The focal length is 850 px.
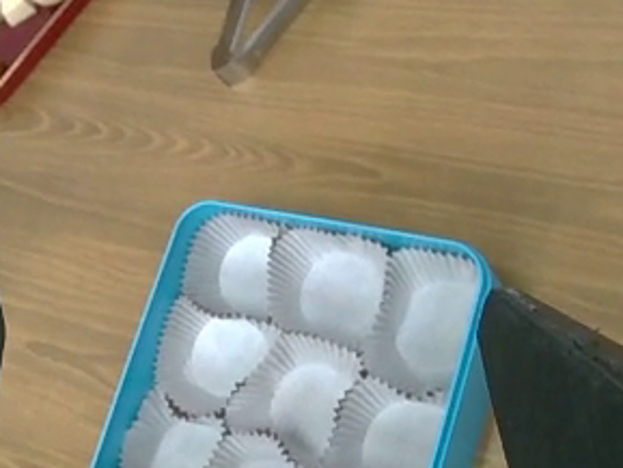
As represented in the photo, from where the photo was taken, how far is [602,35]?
48.9 cm

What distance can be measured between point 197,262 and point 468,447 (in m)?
0.192

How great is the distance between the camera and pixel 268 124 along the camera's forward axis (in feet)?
1.840

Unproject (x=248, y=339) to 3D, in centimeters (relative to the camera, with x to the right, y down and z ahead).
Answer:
(-3.6, 6.0, 47.9)

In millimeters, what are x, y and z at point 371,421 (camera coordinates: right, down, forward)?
(31, 100, 451)

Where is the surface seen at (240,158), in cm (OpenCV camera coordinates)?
(-4.8, -5.0, 56.0)

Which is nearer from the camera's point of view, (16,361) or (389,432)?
(389,432)

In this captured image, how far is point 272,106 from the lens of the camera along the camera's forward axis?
0.564m

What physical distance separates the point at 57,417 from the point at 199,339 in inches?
5.00

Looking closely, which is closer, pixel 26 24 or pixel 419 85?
pixel 419 85

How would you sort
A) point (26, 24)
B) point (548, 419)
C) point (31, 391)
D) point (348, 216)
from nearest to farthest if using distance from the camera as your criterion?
1. point (548, 419)
2. point (348, 216)
3. point (31, 391)
4. point (26, 24)

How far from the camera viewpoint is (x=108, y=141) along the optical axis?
613 mm

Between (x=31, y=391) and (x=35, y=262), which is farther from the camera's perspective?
(x=35, y=262)

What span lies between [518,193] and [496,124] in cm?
4.6

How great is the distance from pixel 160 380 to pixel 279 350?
7.7 cm

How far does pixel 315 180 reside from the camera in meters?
0.530

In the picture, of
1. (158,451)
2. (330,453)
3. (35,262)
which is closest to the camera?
(330,453)

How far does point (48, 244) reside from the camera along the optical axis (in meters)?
0.602

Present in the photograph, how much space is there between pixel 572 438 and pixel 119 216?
1.638ft

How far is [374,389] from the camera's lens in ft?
1.457

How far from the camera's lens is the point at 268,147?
1.816 ft

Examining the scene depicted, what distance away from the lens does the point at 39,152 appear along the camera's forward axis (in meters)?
0.639

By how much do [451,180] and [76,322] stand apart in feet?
0.877
